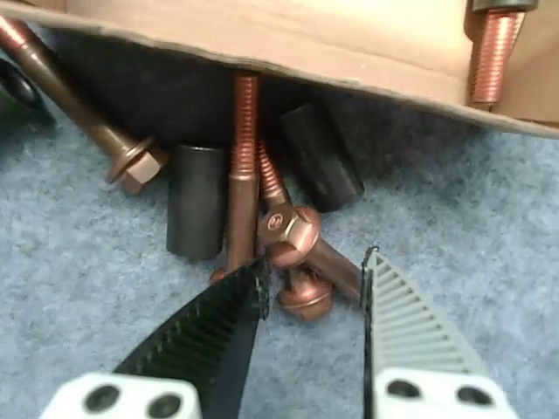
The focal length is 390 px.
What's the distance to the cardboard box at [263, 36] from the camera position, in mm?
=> ~134 millimeters
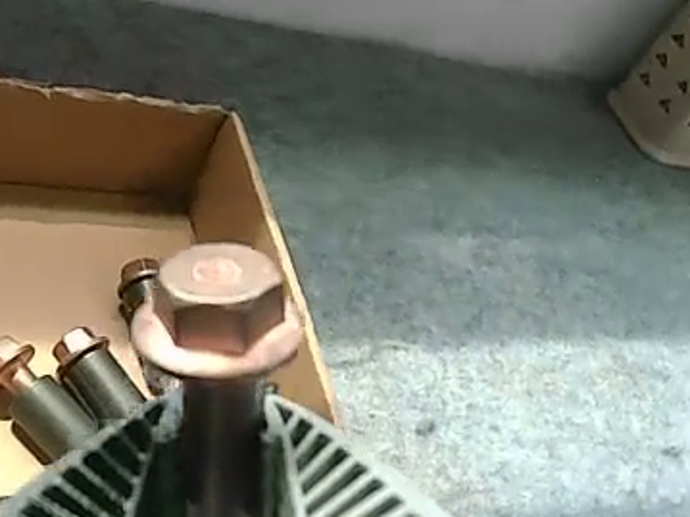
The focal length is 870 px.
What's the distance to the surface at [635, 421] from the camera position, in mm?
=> ~429 millimeters
